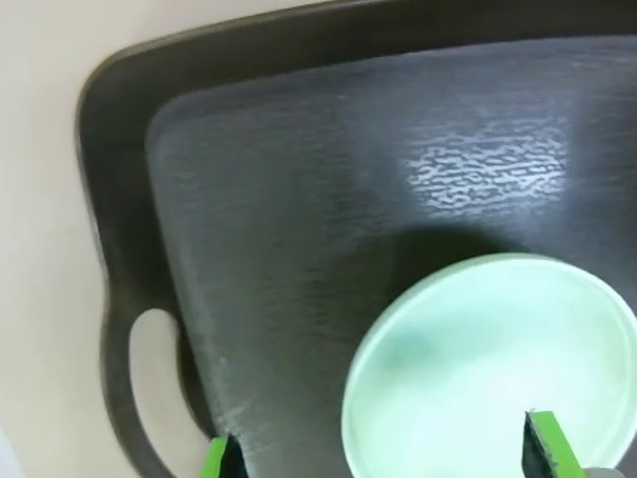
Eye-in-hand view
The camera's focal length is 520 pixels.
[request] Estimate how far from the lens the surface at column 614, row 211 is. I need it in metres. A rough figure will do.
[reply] 0.22 m.
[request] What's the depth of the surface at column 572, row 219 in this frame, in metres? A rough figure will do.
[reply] 0.22 m.
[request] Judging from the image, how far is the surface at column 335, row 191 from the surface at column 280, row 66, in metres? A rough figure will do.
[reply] 0.06 m.
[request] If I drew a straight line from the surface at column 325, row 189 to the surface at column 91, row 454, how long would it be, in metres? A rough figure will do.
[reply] 0.18 m.
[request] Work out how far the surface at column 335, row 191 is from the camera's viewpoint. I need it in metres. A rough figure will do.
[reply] 0.21 m.
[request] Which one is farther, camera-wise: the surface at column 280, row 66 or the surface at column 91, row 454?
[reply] The surface at column 91, row 454.
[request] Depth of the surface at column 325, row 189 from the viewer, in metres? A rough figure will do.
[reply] 0.21 m.
